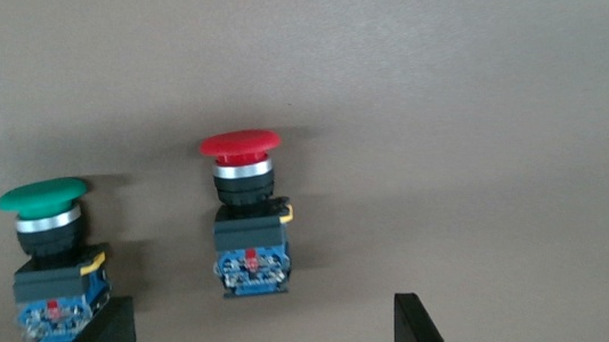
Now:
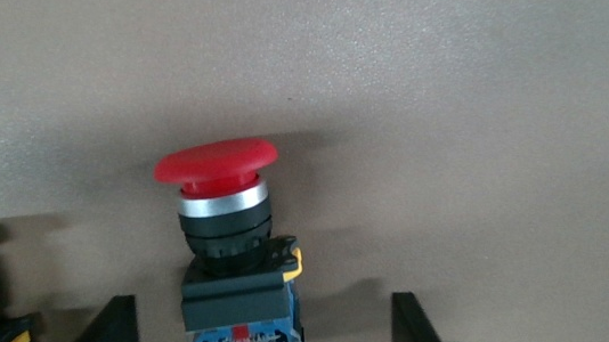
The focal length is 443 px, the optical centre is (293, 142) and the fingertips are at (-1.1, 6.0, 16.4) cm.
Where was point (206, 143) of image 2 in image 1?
[232, 131]
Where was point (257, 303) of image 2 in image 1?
[262, 235]
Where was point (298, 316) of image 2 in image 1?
[287, 249]
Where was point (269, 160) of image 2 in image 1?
[275, 144]
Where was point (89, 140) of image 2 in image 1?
[150, 125]
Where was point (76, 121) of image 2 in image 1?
[141, 111]
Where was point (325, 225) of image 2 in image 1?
[309, 190]
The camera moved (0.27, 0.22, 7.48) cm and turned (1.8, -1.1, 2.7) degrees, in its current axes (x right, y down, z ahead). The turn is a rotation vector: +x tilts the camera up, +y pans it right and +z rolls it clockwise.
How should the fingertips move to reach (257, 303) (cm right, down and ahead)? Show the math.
In image 1: (262, 235)
Lens distortion: small
Without the rotation = (262, 235) rotated by (-1.8, 1.1, -2.7) degrees = (275, 251)
Disparity in y = 251 - 303 = -52 px
Pixels from centre = 251 - 142 = 109 px
Depth = (focal length · move down - pixels from centre · move ahead) / disparity = (443 · 0.22 - 109 · 7.48) / (-52) = (97.46 - 815.32) / (-52) = -717.86 / (-52) = 13.8 cm
Right of the camera = (x - centre x) · depth / focal length = (257 - 293) · 13.8 / 443 = -1.1 cm
Down from the camera = (y - centre y) · depth / focal length = (303 - 142) · 13.8 / 443 = 5.0 cm
From the fingertips = (right, down, depth) - fingertips = (-1.1, 5.0, 13.8) - (-1.1, 6.0, 16.4) = (0.0, -1.0, -2.6) cm
Between the fingers? maybe
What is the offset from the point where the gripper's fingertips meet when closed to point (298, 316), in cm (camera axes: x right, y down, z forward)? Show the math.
In image 1: (287, 249)
Lens distortion: small
Without the rotation = (287, 249) rotated by (-1.8, 1.1, -2.7) degrees = (301, 264)
Disparity in y = 264 - 316 = -52 px
Pixels from centre = 264 - 142 = 122 px
Depth = (focal length · move down - pixels from centre · move ahead) / disparity = (443 · 0.22 - 122 · 7.48) / (-52) = (97.46 - 912.56) / (-52) = -815.1 / (-52) = 15.7 cm
Right of the camera = (x - centre x) · depth / focal length = (298 - 293) · 15.7 / 443 = 0.2 cm
Down from the camera = (y - centre y) · depth / focal length = (316 - 142) · 15.7 / 443 = 6.2 cm
From the fingertips = (right, down, depth) - fingertips = (0.2, 6.2, 15.7) - (-1.1, 6.0, 16.4) = (1.3, 0.2, -0.7) cm
Between the fingers? yes
